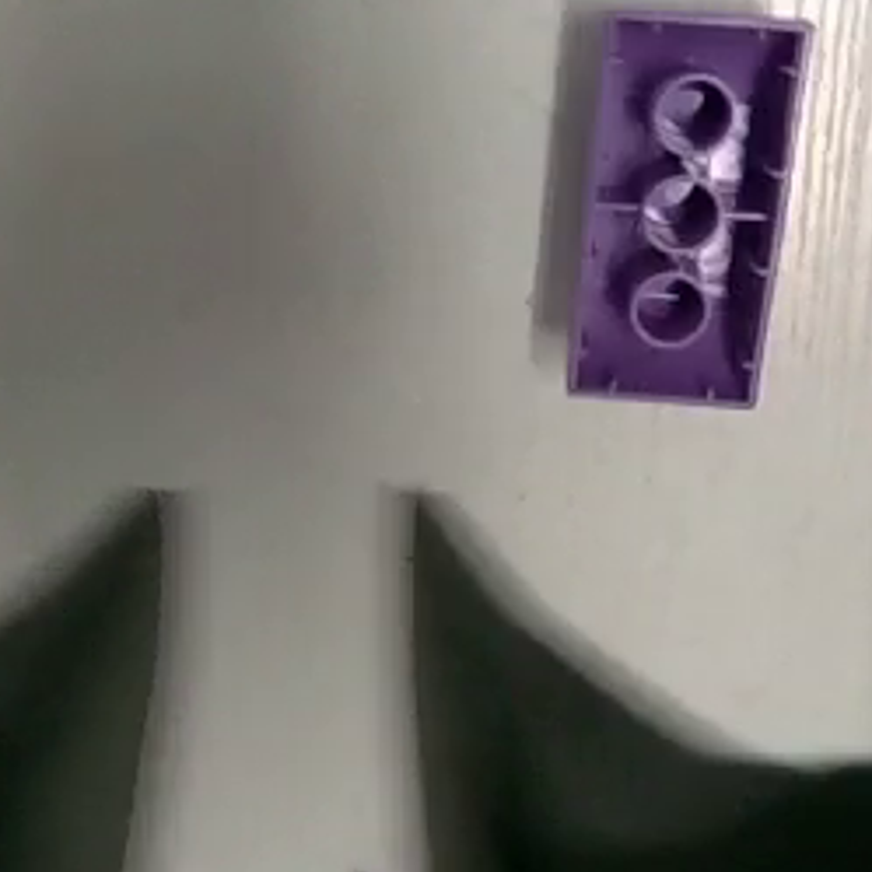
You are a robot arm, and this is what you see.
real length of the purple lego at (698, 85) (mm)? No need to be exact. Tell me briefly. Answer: I'd put the purple lego at (698, 85) at 63mm.
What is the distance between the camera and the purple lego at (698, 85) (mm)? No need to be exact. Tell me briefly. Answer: Estimated at 218mm.
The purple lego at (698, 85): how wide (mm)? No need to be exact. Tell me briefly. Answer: It measures about 31mm.
